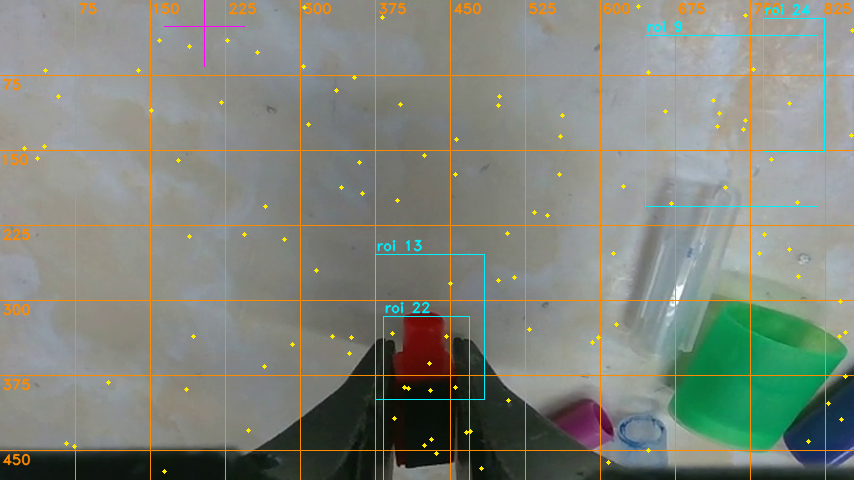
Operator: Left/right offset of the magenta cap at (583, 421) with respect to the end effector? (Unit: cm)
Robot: 4.1 cm right
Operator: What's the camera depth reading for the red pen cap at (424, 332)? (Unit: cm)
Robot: approx. 13.8 cm
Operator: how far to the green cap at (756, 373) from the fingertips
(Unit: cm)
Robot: approx. 7.7 cm
